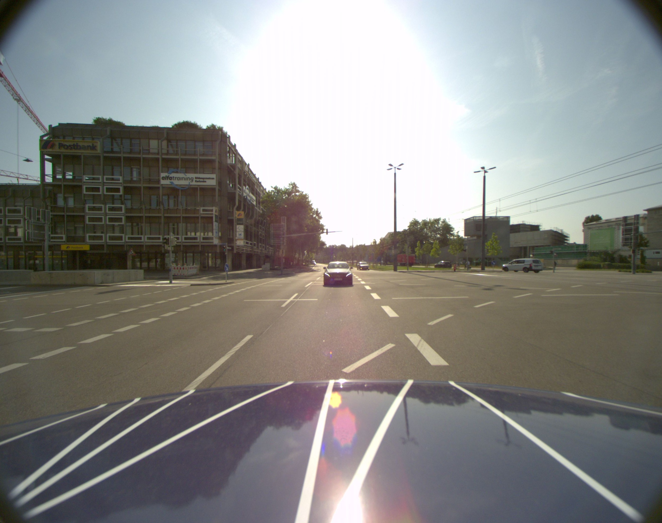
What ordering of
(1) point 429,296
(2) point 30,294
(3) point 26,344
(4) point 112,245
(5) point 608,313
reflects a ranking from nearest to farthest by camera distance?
(3) point 26,344 < (5) point 608,313 < (1) point 429,296 < (2) point 30,294 < (4) point 112,245

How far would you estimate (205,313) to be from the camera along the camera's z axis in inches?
306

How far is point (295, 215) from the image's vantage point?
39989 mm

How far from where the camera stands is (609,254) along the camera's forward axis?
45.9 meters

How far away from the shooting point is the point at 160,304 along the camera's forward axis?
9359 millimetres

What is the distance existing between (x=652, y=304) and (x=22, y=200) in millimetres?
63907

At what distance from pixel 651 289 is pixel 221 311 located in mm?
19752

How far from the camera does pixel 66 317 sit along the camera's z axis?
289 inches

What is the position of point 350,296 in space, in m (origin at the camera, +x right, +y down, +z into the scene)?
(0.85, 1.49, 10.78)

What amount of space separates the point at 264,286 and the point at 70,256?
40.5 m

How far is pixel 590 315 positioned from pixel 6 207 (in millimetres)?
60941

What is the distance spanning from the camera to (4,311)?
833cm

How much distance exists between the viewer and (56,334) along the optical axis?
575 centimetres

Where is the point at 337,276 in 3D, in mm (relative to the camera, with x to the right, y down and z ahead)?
(289, 757, 13949)

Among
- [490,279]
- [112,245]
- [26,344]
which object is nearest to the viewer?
[26,344]

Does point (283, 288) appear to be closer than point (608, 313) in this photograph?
No

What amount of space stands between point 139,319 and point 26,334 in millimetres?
2168

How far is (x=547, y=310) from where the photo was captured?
7.21 meters

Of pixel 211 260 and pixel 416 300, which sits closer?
pixel 416 300

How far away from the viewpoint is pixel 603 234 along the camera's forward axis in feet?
151

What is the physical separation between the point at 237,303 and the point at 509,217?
7345 cm

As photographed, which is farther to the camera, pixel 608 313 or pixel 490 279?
pixel 490 279

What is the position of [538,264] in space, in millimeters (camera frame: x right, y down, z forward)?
(24934, 9, 28175)
